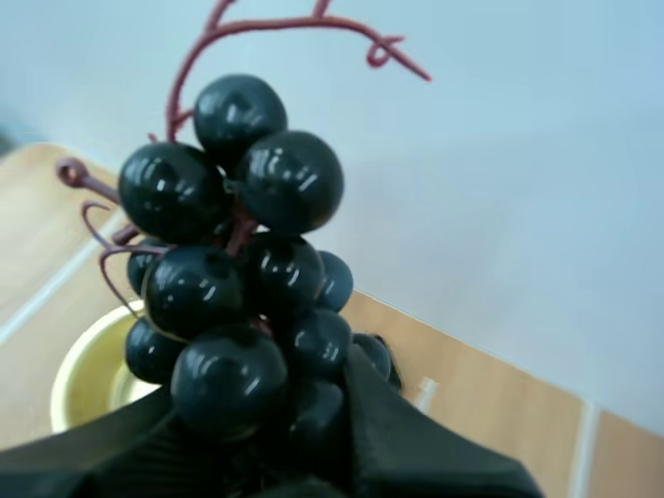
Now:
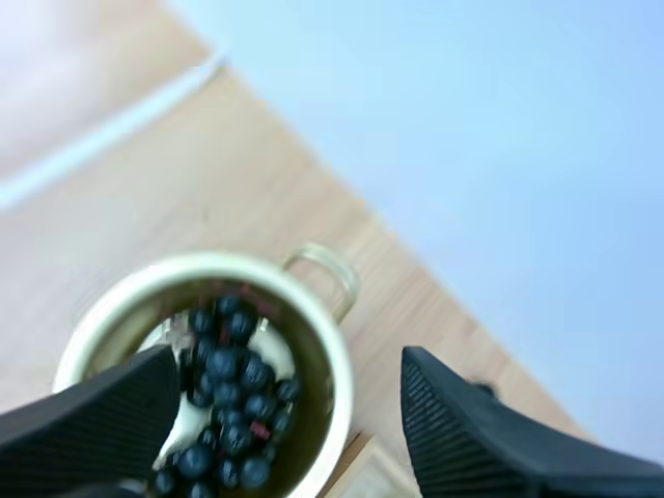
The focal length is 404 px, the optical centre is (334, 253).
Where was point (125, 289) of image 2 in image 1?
[90, 329]
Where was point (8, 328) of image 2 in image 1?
[38, 387]
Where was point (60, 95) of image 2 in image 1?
[51, 240]
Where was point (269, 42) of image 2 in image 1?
hidden
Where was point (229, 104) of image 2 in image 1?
hidden
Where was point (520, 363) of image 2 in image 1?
[409, 314]
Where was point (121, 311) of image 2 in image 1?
[90, 342]
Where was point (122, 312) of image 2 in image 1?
[90, 343]
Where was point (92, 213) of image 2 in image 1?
[80, 303]
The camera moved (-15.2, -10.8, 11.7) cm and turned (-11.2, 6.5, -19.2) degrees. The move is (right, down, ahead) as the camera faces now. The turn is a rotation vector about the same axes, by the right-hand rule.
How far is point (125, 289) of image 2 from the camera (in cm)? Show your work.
Match in image 1: (90, 329)
Lens distortion: small
With the camera's turn undone = (90, 329) rotated by (11.2, -6.5, 19.2) degrees = (23, 154)
Disparity in y = 154 - 289 = -135 px
Pixels from centre = 154 - 253 = -99 px
Depth = (focal length × move down - pixels from centre × move ahead) / disparity = (404 × (-10.8) - (-99) × 11.7) / (-135) = (-4363.2 - (-1158.3)) / (-135) = -3204.9 / (-135) = 23.7 cm
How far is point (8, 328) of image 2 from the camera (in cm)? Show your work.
Match in image 1: (38, 387)
Lens distortion: small
With the camera's turn undone = (38, 387) rotated by (11.2, -6.5, 19.2) degrees = (-48, 195)
Disparity in y = 195 - 328 = -133 px
Pixels from centre = 195 - 253 = -58 px
Depth = (focal length × move down - pixels from centre × move ahead) / disparity = (404 × (-10.8) - (-58) × 11.7) / (-133) = (-4363.2 - (-678.6)) / (-133) = -3684.6 / (-133) = 27.7 cm
